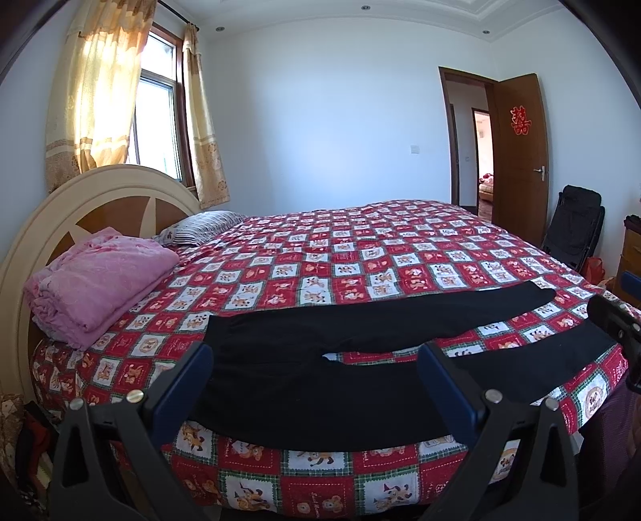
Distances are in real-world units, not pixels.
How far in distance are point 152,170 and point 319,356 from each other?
1.455 meters

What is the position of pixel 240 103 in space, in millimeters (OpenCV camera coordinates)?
(-750, -1760, 2020)

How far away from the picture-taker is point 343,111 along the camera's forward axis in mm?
2047

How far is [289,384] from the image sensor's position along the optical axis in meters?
0.348

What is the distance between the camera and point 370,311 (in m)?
0.504

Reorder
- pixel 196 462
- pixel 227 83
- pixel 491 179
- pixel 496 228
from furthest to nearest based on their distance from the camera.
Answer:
1. pixel 491 179
2. pixel 227 83
3. pixel 496 228
4. pixel 196 462

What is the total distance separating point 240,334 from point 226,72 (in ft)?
9.080

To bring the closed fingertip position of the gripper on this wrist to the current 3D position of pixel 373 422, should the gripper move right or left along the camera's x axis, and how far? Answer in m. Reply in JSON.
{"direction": "right", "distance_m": 0.082}

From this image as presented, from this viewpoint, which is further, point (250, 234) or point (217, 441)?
point (250, 234)

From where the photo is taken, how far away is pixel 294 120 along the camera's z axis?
83.01 inches

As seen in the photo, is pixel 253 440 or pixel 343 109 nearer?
pixel 253 440

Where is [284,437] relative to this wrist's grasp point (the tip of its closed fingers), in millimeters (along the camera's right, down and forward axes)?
(-38, 184, 144)

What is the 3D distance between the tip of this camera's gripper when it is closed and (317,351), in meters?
0.295

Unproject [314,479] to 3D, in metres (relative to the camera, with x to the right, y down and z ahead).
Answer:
(0.002, 0.259, 0.229)

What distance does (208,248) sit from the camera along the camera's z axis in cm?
108.1

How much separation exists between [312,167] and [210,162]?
40.02 inches

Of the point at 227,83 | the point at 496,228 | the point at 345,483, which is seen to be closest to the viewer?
the point at 345,483

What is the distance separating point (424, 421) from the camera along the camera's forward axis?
0.865ft

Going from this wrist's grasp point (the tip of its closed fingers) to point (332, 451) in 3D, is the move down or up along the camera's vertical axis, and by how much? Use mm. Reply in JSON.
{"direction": "down", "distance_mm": 194}

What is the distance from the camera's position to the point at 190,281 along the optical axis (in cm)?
76.7

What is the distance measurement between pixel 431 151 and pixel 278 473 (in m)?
2.773

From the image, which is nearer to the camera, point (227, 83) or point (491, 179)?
point (227, 83)

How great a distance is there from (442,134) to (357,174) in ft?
3.551

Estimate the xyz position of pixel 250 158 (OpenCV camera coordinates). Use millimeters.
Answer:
(-642, -1188, 2276)

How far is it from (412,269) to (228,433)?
60.3 cm

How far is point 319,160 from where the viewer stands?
2.279 m

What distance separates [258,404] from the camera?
0.318 m
